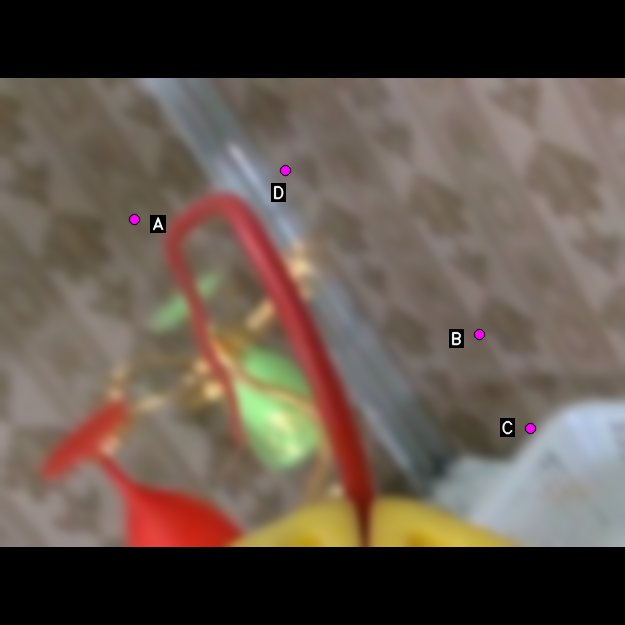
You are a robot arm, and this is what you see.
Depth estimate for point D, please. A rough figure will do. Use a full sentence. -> The distance between the lens and point D is 88 cm.
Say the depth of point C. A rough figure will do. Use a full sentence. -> Judging by eye, point C is 88 cm from the camera.
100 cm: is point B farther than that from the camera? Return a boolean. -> false
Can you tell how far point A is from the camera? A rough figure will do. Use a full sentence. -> The estimated depth of point A from the camera is 85 cm.
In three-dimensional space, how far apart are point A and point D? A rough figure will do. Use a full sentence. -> Measured in 3D, the distance from point A to point D is 16 cm.
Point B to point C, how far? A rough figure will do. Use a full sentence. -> Going straight from point B to point C covers 12 cm.
